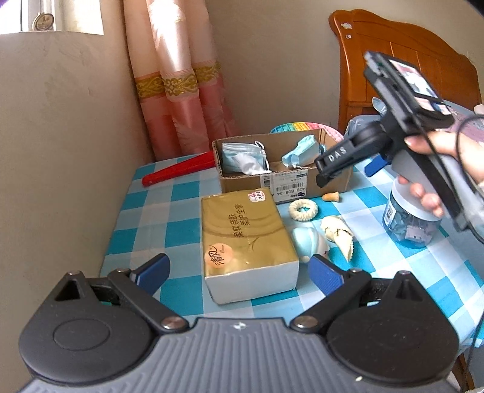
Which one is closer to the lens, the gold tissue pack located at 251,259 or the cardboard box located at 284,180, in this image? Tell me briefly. Pretty sure it's the gold tissue pack.
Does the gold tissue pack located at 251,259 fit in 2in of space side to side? No.
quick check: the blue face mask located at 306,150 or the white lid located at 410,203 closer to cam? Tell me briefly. The white lid, by the look of it.
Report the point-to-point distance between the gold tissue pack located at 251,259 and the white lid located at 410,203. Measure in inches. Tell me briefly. 8.7in or so.
